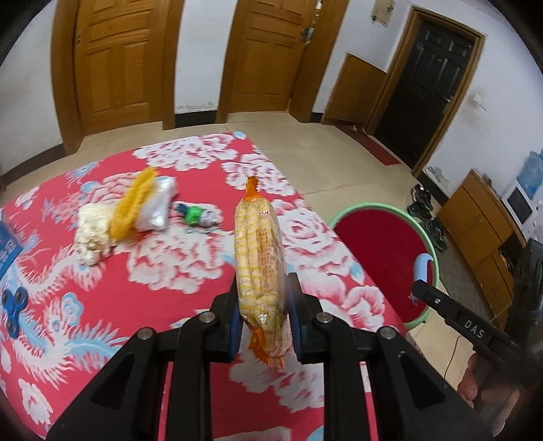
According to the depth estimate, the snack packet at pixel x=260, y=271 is 93 millimeters from the camera.
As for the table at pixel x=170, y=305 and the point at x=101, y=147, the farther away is the point at x=101, y=147.
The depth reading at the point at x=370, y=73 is 1646 millimeters.
